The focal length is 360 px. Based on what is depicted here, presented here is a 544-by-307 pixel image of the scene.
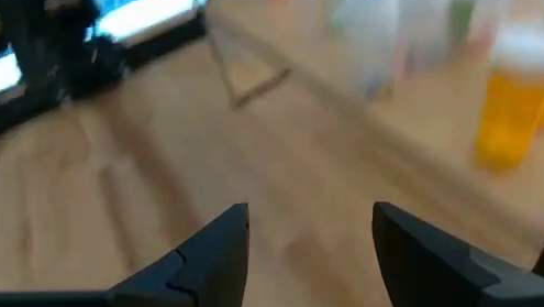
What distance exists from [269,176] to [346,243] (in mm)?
119

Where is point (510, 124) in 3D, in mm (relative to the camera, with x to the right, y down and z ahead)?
(106, -13, 153)

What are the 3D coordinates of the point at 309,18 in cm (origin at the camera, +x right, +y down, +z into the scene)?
(3.5, -12.4, 32.7)

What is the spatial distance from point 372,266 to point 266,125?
8.94 inches

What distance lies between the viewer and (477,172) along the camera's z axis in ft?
0.549

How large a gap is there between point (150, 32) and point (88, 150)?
1.001ft

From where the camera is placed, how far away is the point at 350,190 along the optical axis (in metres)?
0.360

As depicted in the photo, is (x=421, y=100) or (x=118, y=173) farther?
(x=118, y=173)

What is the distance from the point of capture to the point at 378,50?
0.644 feet

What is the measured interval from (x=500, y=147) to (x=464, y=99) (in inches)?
2.03

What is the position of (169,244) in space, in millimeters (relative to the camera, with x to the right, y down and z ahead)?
(-103, 92, 362)

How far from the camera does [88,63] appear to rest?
60.4 cm

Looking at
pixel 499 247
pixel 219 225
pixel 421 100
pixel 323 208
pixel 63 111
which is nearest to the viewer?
pixel 219 225

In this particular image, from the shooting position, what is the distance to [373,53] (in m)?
0.197

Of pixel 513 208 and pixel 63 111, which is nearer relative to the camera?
pixel 513 208

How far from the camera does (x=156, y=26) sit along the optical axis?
71.6 cm

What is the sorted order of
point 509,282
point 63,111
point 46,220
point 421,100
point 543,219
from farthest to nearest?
point 63,111 → point 46,220 → point 421,100 → point 543,219 → point 509,282

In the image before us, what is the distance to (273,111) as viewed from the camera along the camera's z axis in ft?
1.564

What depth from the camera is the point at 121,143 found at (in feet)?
1.646

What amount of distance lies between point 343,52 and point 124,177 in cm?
31.7

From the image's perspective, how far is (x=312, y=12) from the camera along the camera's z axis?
333 mm

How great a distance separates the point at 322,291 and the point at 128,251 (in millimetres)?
205

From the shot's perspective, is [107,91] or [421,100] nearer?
[421,100]
